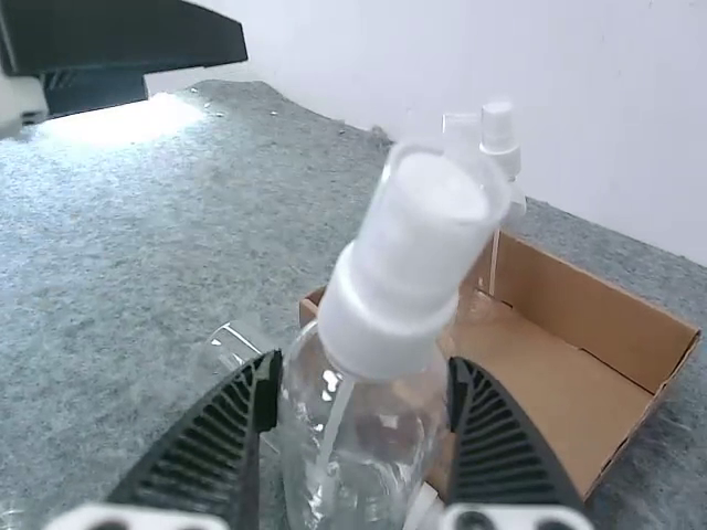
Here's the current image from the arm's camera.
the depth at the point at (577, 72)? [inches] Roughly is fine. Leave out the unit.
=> 19
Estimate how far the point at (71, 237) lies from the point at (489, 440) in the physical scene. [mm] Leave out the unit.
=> 384
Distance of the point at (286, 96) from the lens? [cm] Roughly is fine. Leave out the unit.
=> 75
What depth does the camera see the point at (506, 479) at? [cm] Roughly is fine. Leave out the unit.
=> 9
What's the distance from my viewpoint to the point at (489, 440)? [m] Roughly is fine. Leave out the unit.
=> 0.10
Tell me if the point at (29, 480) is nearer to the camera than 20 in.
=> yes
